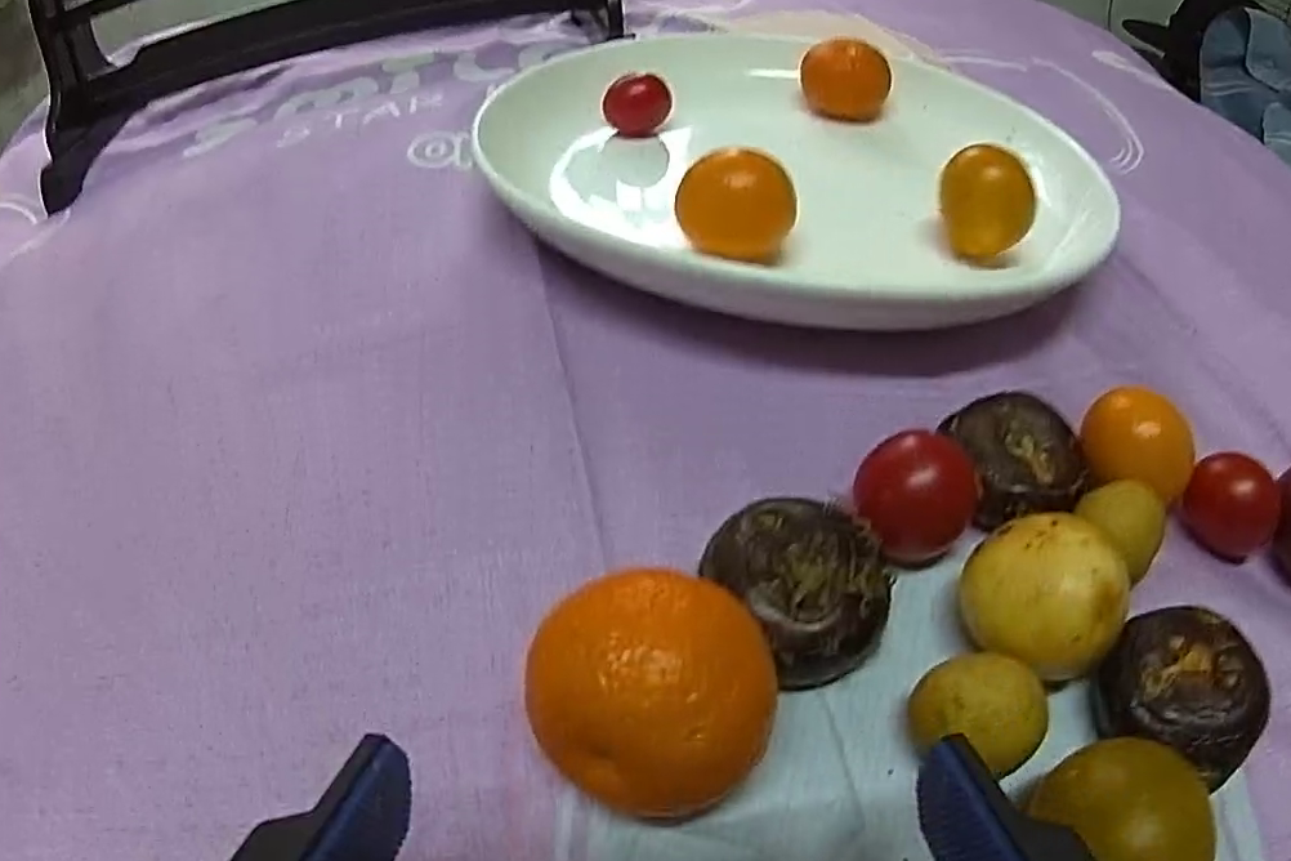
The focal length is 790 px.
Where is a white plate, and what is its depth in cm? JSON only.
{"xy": [865, 258], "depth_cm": 25.9}
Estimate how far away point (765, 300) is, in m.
0.208
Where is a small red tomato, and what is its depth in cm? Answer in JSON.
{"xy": [915, 490], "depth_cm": 17.1}
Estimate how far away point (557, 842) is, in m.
0.143
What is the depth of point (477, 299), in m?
0.245
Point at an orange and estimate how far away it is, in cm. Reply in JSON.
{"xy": [650, 670], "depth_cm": 12.4}
